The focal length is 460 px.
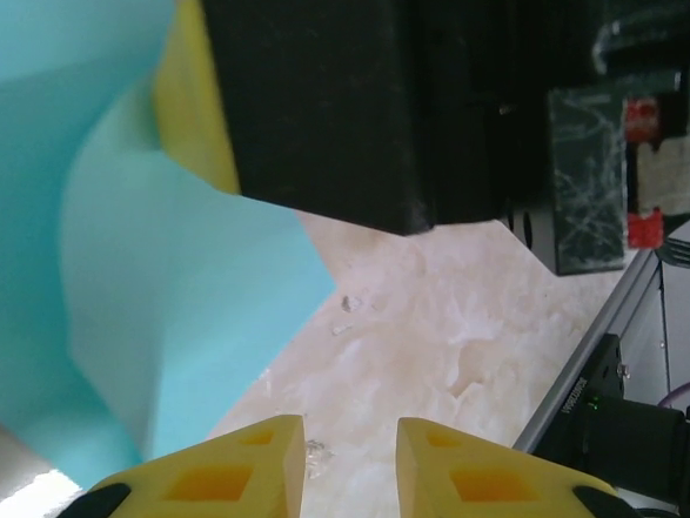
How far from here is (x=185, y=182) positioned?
0.424 feet

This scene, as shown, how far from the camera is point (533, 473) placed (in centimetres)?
6.6

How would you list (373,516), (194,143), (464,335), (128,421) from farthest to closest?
(464,335) → (373,516) → (128,421) → (194,143)

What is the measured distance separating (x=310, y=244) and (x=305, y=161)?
0.09 m

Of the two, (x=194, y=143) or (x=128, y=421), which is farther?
(x=128, y=421)

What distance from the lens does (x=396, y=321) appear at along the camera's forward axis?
197 millimetres

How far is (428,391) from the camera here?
0.704 feet

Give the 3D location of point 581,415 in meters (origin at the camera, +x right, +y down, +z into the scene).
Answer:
(0.170, 0.112, 0.326)

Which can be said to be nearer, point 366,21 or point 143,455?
point 366,21

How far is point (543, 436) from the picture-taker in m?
0.31

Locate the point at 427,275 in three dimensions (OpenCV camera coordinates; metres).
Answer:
(0.038, 0.008, 0.212)

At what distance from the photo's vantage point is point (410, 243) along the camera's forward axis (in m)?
0.20

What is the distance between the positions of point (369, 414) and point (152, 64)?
144 mm

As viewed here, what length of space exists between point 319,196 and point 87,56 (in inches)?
3.13

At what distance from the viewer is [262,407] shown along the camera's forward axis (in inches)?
5.84

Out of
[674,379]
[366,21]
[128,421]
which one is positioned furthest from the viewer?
[674,379]

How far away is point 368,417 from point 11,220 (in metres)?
0.14

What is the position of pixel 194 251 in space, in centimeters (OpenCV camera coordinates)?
(-4.3, -0.2, 13.2)

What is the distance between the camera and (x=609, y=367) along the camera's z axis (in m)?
0.39

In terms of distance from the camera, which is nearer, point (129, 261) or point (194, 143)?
point (194, 143)

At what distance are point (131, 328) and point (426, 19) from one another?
0.330 feet

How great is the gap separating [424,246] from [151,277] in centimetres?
12.4

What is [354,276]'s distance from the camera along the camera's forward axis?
0.585 feet
